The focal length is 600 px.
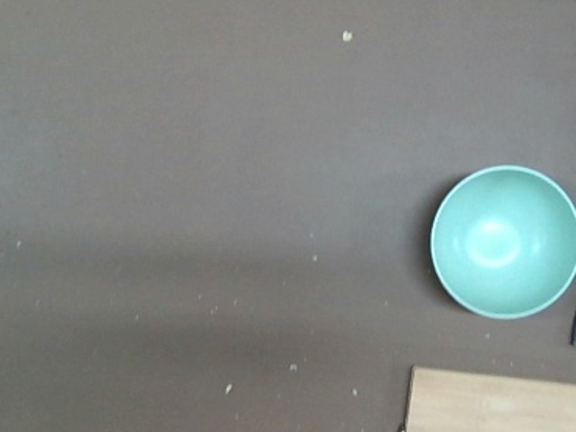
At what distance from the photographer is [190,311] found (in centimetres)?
58.5

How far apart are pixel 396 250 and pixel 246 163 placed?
0.542ft

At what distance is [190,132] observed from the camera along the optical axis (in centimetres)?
58.5

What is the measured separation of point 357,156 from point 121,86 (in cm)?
23.4

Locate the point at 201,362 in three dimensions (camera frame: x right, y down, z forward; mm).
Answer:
(-83, 142, 584)

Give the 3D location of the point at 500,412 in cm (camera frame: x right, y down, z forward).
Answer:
(20.0, 18.5, 54.3)

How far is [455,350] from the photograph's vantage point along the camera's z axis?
1.837 feet

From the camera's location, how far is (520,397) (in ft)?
1.77

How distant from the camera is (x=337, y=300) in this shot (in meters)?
0.57

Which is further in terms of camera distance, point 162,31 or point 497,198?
point 162,31

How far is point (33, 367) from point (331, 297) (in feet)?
0.98

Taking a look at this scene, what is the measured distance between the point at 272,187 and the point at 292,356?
0.16 metres

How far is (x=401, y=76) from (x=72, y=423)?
46.1cm

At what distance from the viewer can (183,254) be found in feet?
1.92

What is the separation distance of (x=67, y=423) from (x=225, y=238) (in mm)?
239

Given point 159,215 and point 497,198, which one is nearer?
point 497,198

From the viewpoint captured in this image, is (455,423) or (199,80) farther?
(199,80)

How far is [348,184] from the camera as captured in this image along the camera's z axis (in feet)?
1.87

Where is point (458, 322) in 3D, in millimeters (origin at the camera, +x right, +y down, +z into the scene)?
(164, 102, 560)

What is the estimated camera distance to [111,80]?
592 mm

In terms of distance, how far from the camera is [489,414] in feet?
1.78
